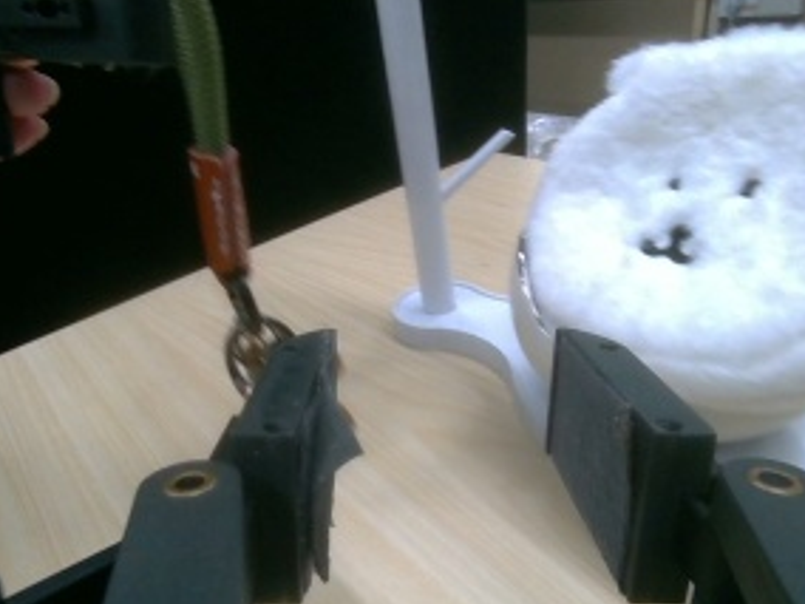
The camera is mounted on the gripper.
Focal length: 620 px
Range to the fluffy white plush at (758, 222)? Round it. 19 cm
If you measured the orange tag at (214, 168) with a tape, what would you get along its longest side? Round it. 3 cm
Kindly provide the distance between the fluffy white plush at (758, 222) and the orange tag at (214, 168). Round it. 16 cm
